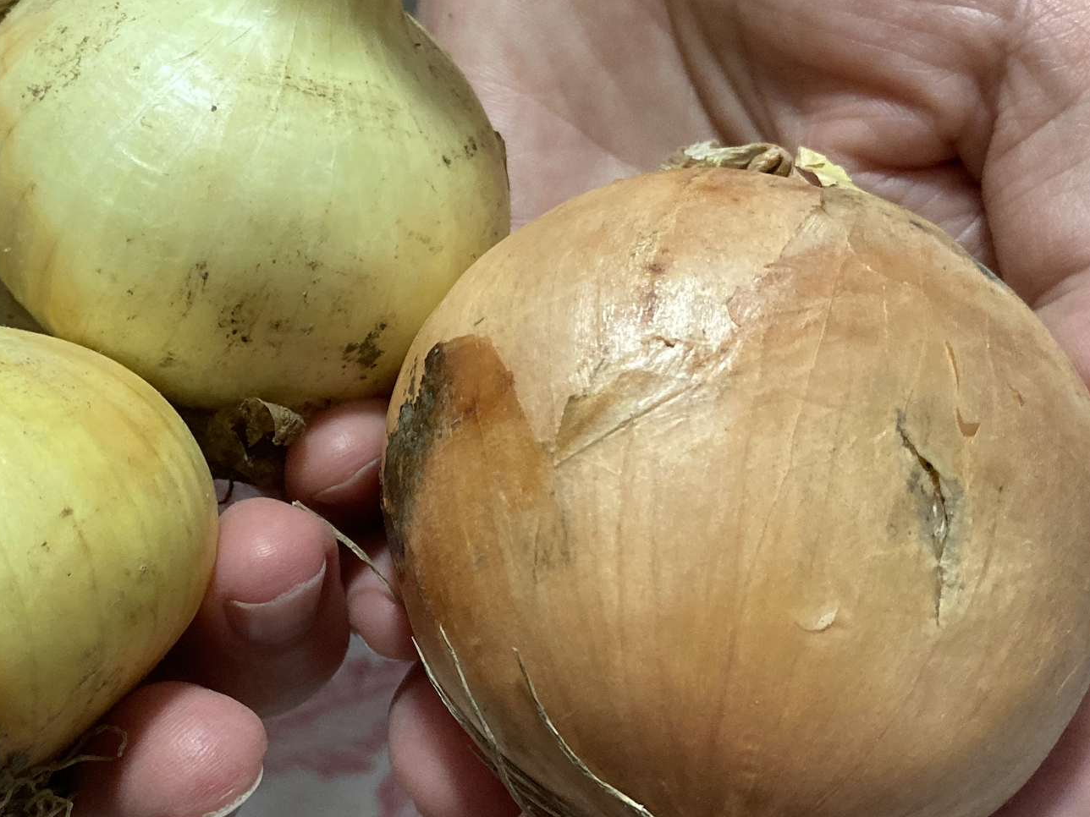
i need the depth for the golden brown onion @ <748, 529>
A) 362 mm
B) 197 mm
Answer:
B
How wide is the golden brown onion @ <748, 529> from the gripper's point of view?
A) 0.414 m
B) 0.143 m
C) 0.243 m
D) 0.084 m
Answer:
D
